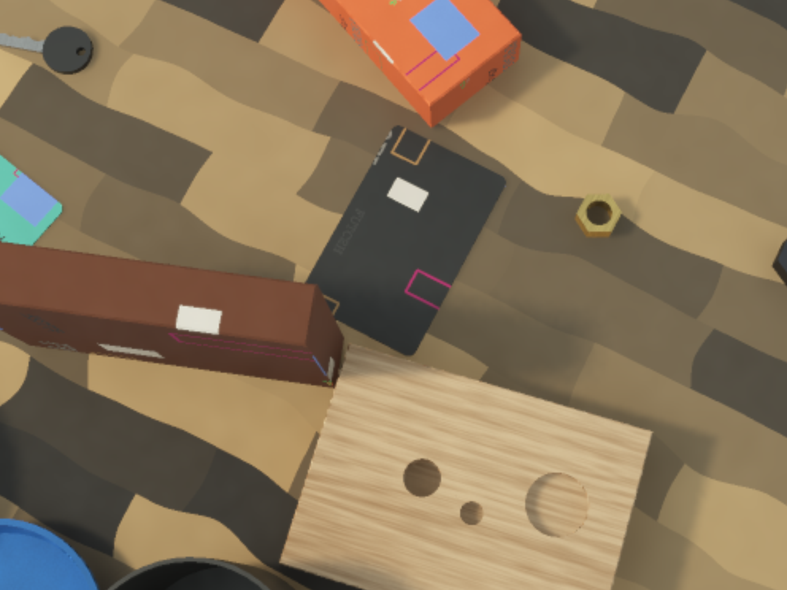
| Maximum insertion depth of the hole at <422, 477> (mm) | 15 mm |
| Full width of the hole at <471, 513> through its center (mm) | 9 mm |
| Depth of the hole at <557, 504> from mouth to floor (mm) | 5 mm |
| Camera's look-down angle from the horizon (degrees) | 77 deg |
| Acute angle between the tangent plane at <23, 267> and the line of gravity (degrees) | 90 deg |
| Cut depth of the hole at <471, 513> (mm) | 6 mm |
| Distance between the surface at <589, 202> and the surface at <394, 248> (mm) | 82 mm |
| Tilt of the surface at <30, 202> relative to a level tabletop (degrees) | 0 deg |
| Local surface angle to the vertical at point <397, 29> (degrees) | 90 deg |
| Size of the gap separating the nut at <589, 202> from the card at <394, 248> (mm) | 32 mm |
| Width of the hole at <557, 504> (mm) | 24 mm |
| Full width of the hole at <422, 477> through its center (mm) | 14 mm |
